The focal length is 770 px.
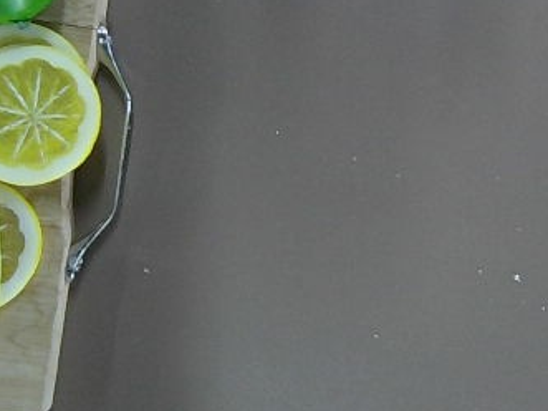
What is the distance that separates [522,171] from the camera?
363 mm

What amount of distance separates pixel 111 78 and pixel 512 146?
193mm

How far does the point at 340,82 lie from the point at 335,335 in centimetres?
12.0

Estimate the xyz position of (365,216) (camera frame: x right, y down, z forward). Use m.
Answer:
(0.043, 0.005, 0.364)

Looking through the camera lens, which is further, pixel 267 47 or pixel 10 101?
pixel 267 47

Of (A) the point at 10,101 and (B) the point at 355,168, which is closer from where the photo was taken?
(A) the point at 10,101

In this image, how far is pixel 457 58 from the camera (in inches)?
14.21

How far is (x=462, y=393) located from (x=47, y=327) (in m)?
0.194

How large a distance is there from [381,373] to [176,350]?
0.097 meters

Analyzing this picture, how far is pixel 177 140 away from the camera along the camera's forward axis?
36.2 centimetres

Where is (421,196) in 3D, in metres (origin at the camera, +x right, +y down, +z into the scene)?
(0.071, -0.004, 0.364)

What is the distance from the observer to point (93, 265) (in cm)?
36.4

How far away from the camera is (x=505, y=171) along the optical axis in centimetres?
36.3

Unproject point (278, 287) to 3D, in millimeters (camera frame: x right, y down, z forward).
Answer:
(3, 38, 365)

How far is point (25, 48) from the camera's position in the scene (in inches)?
13.04

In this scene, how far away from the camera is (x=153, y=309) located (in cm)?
36.5

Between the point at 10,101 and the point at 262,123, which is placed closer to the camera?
the point at 10,101

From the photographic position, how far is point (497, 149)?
0.363 meters

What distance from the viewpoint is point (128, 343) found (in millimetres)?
365

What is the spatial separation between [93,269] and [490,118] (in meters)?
0.200
